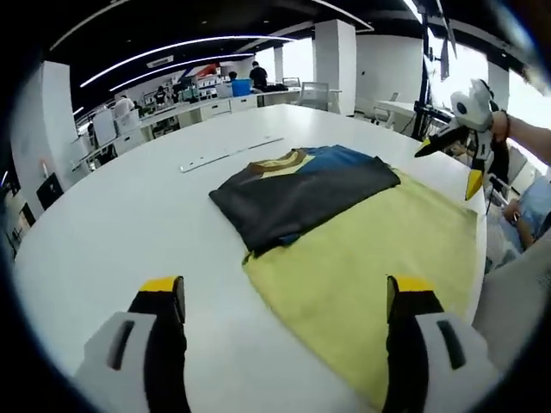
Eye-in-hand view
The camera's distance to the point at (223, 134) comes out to 23.5 in.
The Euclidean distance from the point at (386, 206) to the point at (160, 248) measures 13.4 in.
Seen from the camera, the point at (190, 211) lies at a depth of 10.6 in.
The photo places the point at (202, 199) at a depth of 11.6 in.
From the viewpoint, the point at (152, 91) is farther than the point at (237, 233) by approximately 145.4 in.
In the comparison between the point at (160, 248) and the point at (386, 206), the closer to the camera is the point at (160, 248).
